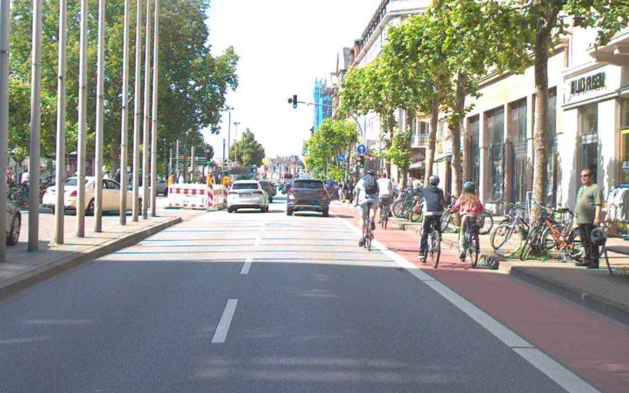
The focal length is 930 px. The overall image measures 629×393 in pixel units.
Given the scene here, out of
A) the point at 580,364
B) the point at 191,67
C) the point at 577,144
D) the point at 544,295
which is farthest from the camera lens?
the point at 191,67

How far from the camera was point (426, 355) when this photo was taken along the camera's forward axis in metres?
8.28

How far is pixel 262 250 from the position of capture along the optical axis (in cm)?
1995

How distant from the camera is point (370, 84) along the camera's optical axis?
3952cm

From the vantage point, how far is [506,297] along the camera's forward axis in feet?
41.4

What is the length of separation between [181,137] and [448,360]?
237ft

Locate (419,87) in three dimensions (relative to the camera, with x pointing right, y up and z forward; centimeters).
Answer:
(407, 404, 3580)

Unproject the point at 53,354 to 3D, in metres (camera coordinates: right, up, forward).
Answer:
(-2.33, -1.34, 8.39)

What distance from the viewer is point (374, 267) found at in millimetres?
16439

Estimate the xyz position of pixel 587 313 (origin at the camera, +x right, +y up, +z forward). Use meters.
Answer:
(3.33, -1.36, 11.29)

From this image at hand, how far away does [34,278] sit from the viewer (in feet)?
44.2

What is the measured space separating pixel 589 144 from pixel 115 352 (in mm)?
24085

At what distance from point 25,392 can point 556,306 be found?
710cm

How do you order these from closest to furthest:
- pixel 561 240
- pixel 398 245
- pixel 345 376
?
pixel 345 376 → pixel 561 240 → pixel 398 245

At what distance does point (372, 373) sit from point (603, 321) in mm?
4194

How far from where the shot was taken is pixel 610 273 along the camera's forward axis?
15.3m

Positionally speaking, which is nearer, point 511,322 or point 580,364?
point 580,364

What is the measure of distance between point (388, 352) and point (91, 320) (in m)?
3.59

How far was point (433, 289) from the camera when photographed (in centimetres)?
1333

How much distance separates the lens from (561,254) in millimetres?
17644

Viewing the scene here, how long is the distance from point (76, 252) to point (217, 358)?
9.88 m

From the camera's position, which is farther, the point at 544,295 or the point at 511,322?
the point at 544,295
